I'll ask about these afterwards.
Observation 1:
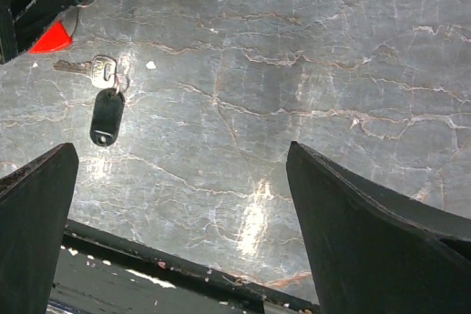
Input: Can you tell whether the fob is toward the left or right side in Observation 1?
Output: left
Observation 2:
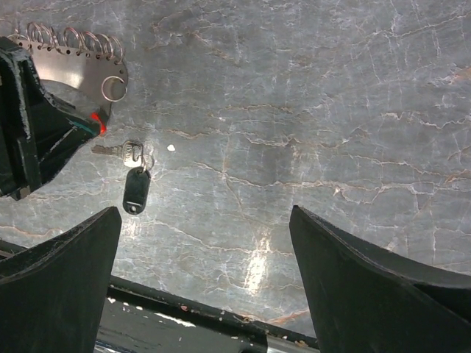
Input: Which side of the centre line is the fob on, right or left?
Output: left
